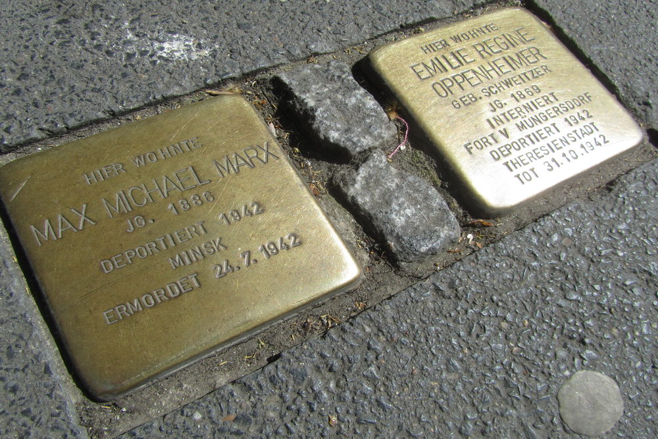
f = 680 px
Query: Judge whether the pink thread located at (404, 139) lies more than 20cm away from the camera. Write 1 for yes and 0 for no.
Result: 1
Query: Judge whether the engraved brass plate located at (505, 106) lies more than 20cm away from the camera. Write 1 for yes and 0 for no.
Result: 1
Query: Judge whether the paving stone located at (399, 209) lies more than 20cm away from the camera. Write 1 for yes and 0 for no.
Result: 1
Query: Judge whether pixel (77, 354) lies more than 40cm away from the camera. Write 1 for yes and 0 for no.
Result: 0
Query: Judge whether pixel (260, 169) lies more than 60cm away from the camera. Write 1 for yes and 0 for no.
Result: 0
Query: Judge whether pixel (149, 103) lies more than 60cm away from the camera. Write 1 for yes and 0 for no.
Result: 0
